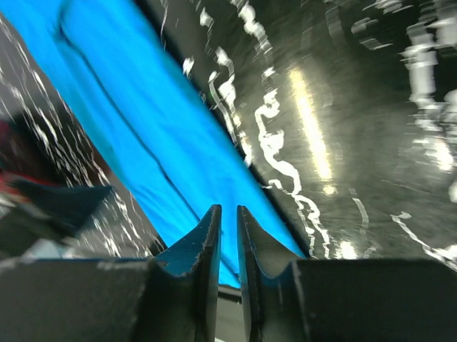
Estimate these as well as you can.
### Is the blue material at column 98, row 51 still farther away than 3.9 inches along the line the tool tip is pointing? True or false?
true

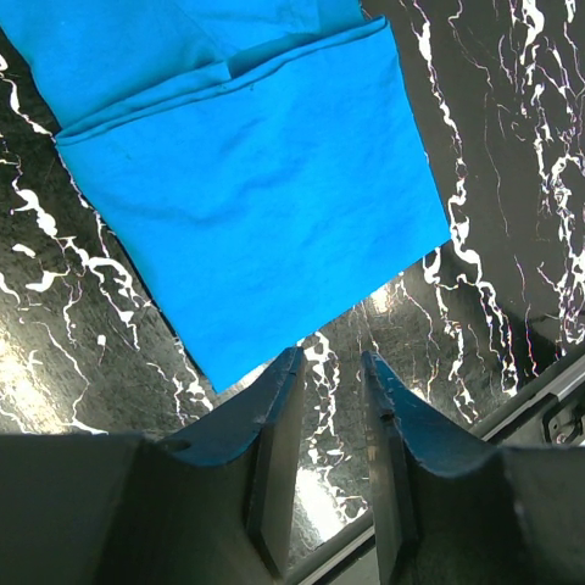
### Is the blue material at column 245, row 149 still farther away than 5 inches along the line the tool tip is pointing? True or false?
true

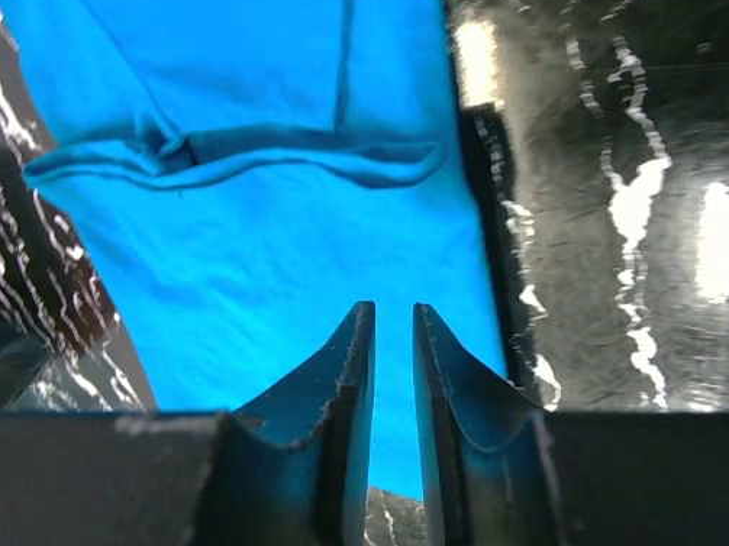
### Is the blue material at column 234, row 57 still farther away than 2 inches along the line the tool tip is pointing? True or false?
true

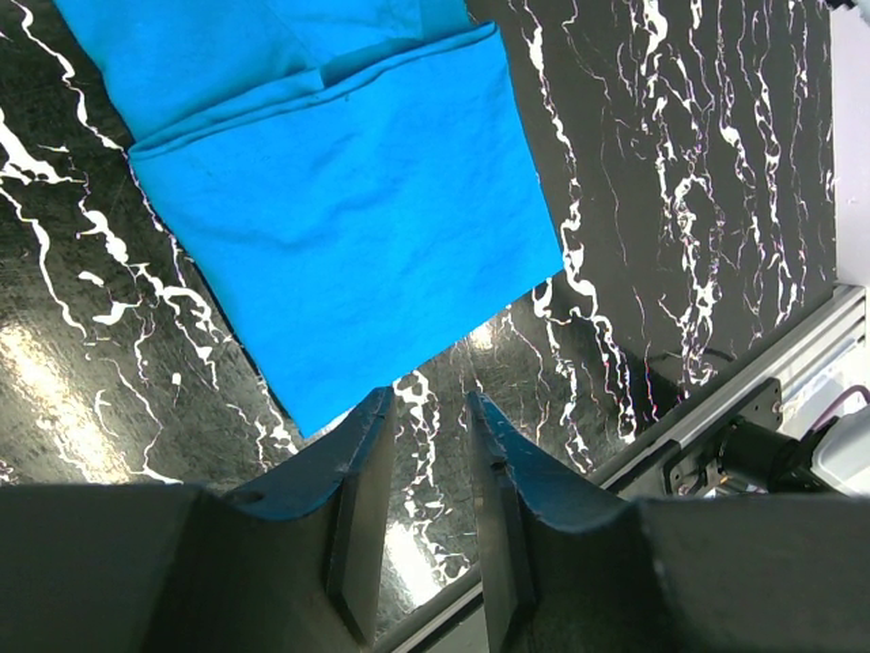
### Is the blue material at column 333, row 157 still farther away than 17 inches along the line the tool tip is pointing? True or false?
false

